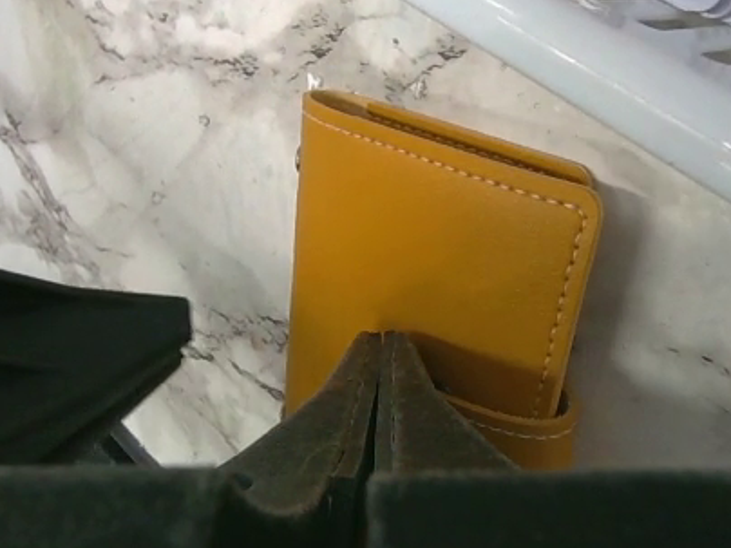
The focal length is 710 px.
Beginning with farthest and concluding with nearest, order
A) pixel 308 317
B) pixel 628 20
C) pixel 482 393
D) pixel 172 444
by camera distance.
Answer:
1. pixel 172 444
2. pixel 308 317
3. pixel 482 393
4. pixel 628 20

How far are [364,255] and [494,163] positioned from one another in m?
0.04

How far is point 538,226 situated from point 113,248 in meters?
0.20

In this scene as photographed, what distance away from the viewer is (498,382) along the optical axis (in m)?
0.14

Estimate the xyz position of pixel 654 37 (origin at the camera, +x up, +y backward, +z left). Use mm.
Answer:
(28, -80, -34)

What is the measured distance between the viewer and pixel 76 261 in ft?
1.03

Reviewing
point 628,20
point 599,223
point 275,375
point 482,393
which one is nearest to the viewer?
point 628,20

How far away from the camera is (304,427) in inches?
3.74

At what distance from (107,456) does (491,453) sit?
29.8cm

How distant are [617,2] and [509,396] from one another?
3.08 inches

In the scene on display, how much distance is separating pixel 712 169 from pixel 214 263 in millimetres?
180

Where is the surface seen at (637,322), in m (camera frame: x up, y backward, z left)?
(-0.009, -0.126, -0.050)

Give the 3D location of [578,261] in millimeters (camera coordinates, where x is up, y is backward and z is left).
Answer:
(2, -122, -37)

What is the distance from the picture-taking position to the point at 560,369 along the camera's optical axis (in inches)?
5.20

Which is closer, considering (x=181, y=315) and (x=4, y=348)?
(x=4, y=348)

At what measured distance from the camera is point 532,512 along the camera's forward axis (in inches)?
1.27

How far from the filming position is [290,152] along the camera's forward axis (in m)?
0.19

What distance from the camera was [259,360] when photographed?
0.22 m

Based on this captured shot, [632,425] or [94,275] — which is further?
[94,275]

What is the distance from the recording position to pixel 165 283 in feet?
0.84

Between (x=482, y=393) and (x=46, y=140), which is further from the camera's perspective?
(x=46, y=140)

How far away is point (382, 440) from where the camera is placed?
0.09 meters

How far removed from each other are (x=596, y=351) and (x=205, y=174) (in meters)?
0.14
